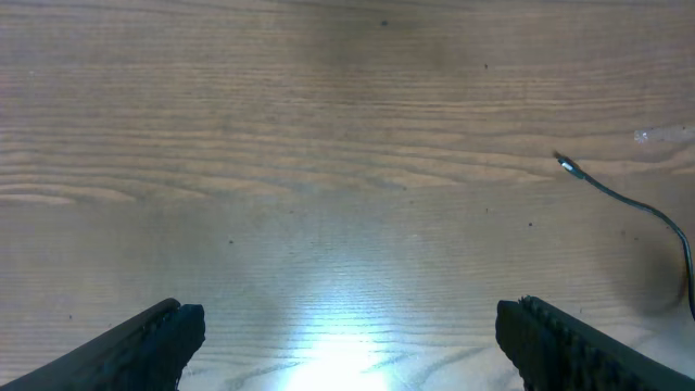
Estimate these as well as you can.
1. Range to the spot at pixel (137,237)? No need to be exact.
37 cm
2. Range to the spot at pixel (217,41)? No need to be exact.
37 cm
3. In this photo, does the spot at pixel (85,168) lie less than 20 cm from the point the shot was taken from? Yes or no?
no
4. Does the gap between the lens and the spot at pixel (25,76) exceed 20 cm? Yes or no?
yes
5. Camera distance of the spot at pixel (472,242)? No need to be exact.
38 cm
6. distance from camera to the spot at pixel (290,328)? No need to be exact.
38 cm
7. I need to know: is the spot at pixel (302,363) over 20 cm from the camera? Yes or no?
yes
